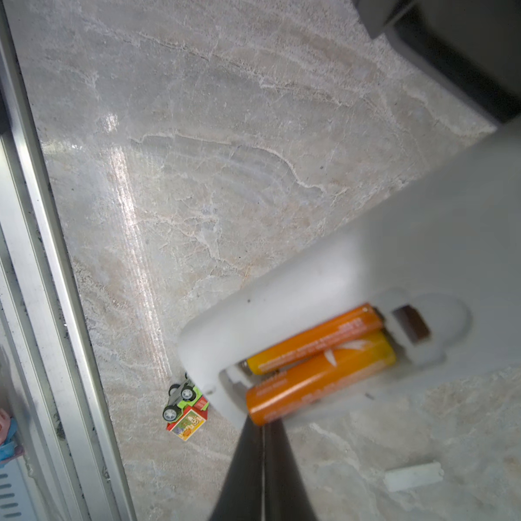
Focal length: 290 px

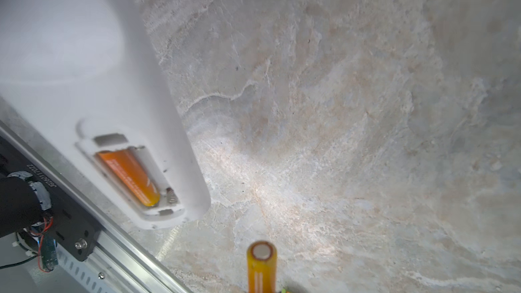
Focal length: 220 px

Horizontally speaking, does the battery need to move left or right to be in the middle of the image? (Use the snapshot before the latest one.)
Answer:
Left.
